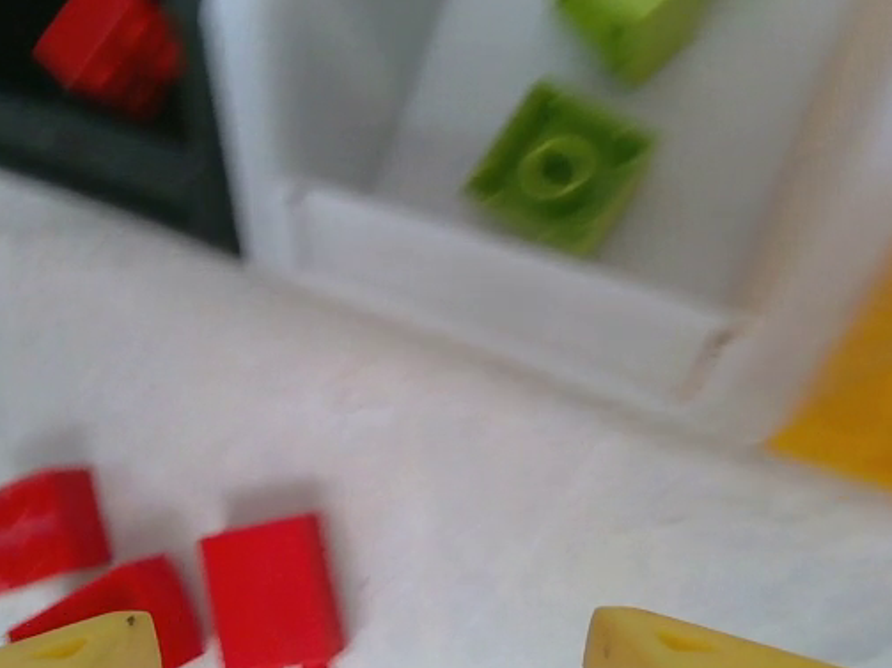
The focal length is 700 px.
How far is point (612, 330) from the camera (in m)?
0.139
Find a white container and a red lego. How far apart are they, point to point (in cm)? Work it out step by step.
White container: pixel (369, 77), depth ~ 17.1 cm
Red lego: pixel (279, 622), depth ~ 18.3 cm
Difference across the image ~ 14.1 cm
Depth difference = 18.3 - 17.1 = 1.2 cm
Straight-line distance = sqrt(difference across the image**2 + depth difference**2) = sqrt(14.1**2 + 1.2**2) = 14.2 cm
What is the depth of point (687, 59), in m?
0.173
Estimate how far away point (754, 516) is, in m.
0.162
